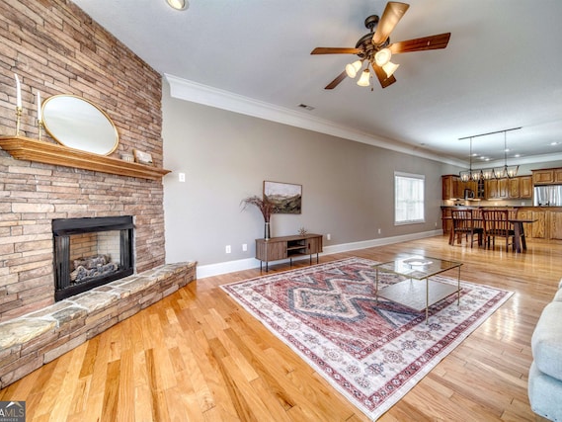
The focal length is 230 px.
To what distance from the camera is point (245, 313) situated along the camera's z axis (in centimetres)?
230

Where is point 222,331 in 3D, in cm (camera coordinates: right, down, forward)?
(-51, 104, 198)

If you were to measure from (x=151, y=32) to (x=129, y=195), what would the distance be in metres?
1.74

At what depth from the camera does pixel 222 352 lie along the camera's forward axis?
5.59 ft

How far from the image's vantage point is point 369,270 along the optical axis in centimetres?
371

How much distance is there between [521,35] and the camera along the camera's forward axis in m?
2.34

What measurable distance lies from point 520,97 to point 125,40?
18.4ft

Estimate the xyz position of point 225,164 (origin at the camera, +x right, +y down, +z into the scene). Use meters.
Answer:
(-0.88, -0.73, 3.63)

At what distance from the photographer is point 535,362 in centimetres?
111

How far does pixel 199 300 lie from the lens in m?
2.61

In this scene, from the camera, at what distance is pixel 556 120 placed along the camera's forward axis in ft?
15.2

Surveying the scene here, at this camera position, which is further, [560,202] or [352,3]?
[560,202]

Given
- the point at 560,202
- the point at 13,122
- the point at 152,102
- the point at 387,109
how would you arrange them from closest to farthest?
the point at 13,122 < the point at 152,102 < the point at 387,109 < the point at 560,202

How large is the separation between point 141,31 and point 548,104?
6.12 metres

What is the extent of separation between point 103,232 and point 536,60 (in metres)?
5.37

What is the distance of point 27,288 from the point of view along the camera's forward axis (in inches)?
69.0

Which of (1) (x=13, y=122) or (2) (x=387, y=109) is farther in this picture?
(2) (x=387, y=109)

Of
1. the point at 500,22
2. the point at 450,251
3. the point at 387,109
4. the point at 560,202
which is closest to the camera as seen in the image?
the point at 500,22

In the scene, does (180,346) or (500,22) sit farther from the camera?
(500,22)

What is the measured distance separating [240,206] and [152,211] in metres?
1.30

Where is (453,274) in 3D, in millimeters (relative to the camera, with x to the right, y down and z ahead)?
(2600, 954, 3509)

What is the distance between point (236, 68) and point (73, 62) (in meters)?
1.65

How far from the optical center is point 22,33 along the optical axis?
69.0 inches
